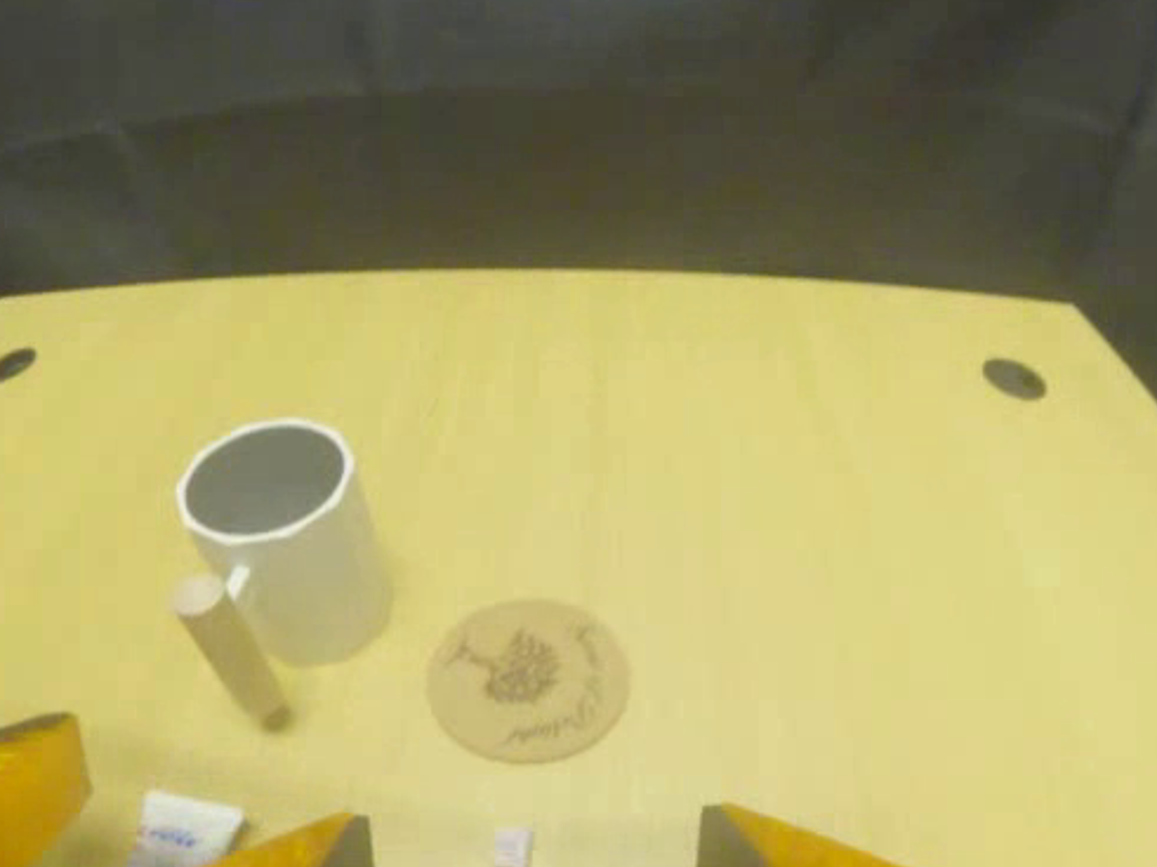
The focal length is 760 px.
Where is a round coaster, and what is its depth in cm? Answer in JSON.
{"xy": [526, 670], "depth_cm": 30.4}
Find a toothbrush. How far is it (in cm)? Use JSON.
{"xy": [517, 835], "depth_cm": 25.1}
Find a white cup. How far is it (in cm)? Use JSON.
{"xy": [265, 486], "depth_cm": 31.7}
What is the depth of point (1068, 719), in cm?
27.2
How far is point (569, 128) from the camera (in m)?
0.54
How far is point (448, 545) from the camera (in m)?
0.38
